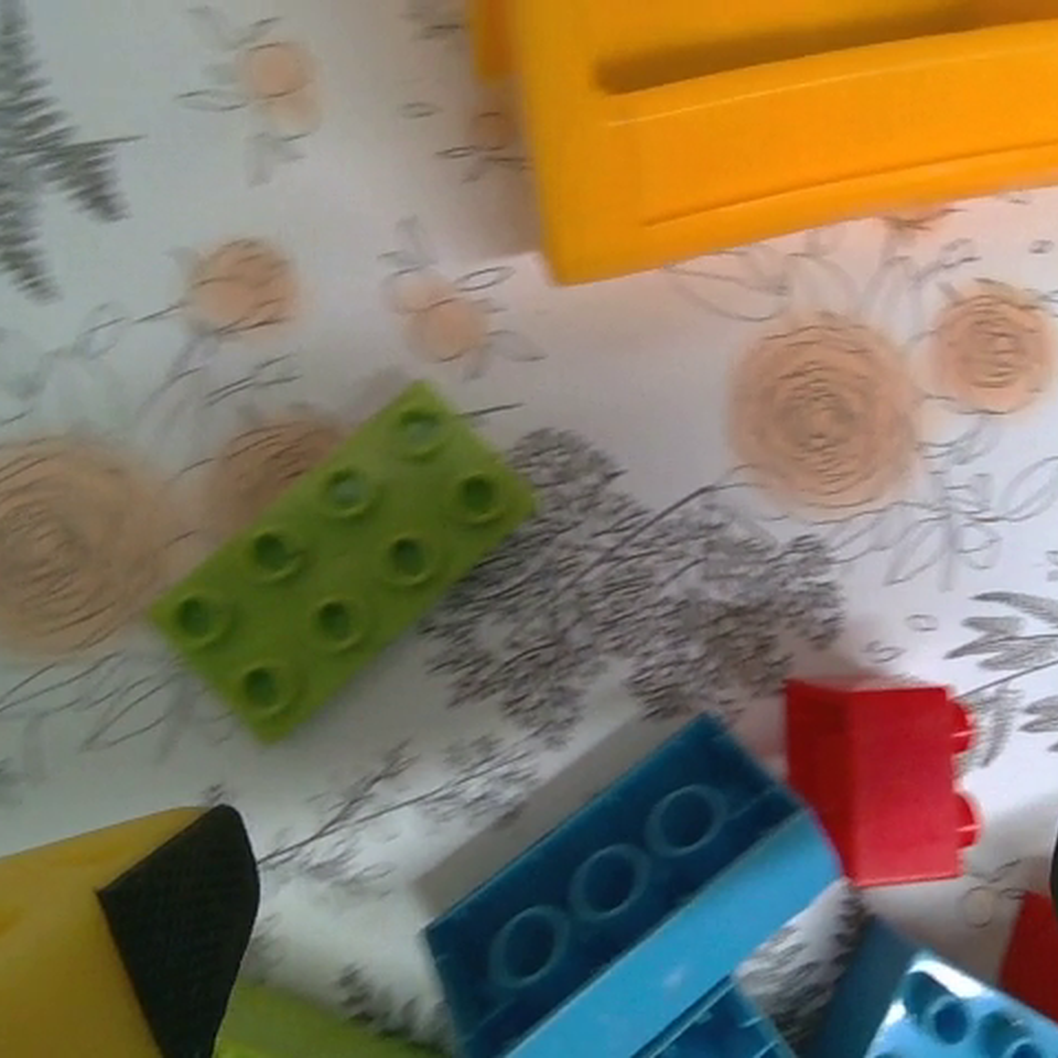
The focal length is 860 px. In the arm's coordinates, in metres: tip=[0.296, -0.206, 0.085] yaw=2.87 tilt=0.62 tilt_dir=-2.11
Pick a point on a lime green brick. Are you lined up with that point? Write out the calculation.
Lime green brick: at (351, 556)
Spot straight below the gripper: (582, 764)
Offset right in the image ≈ -0.042 m
Offset up in the image ≈ 0.038 m
Image right, in the arm's axes = (cos(yaw), sin(yaw)) = (cos(2.87), sin(2.87)) = (-0.963, 0.268)
Image up, in the arm's axes = (-sin(yaw), cos(yaw)) = (-0.268, -0.963)
Move = offset right × image right + offset up × image up = -0.042 × (-0.963, 0.268) + 0.038 × (-0.268, -0.963) = (0.030, -0.048) m
Target = tip + move = (0.296, -0.206) + (0.030, -0.048) = (0.326, -0.254) m
Length of the move = √(0.030² + (-0.048)²) = 0.057 m
Lined up (within 0.02 m)? 0.057 ≥ 0.02, so no
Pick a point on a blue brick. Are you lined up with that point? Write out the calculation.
Blue brick: at (635, 909)
Spot straight below the gripper: (582, 764)
Offset right in the image ≈ 0.005 m
Offset up in the image ≈ -0.019 m
Image right, in the arm's axes = (cos(yaw), sin(yaw)) = (cos(2.87), sin(2.87)) = (-0.963, 0.268)
Image up, in the arm's axes = (-sin(yaw), cos(yaw)) = (-0.268, -0.963)
Move = offset right × image right + offset up × image up = 0.005 × (-0.963, 0.268) + (-0.019) × (-0.268, -0.963) = (0.000, 0.020) m
Target = tip + move = (0.296, -0.206) + (0.000, 0.020) = (0.296, -0.186) m
Length of the move = √(0.000² + 0.020²) = 0.02000 m
Lined up (within 0.02 m)? 0.02000 ≥ 0.02, so no
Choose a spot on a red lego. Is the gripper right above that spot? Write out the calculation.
Red lego: at (871, 754)
Spot straight below the gripper: (582, 764)
Offset right in the image ≈ 0.044 m
Offset up in the image ≈ 0.004 m
Image right, in the arm's axes = (cos(yaw), sin(yaw)) = (cos(2.87), sin(2.87)) = (-0.963, 0.268)
Image up, in the arm's axes = (-sin(yaw), cos(yaw)) = (-0.268, -0.963)
Move = offset right × image right + offset up × image up = 0.044 × (-0.963, 0.268) + 0.004 × (-0.268, -0.963) = (-0.043, 0.008) m
Target = tip + move = (0.296, -0.206) + (-0.043, 0.008) = (0.253, -0.198) m
Length of the move = √((-0.043)² + 0.008²) = 0.044 m
Lined up (within 0.02 m)? 0.044 ≥ 0.02, so no
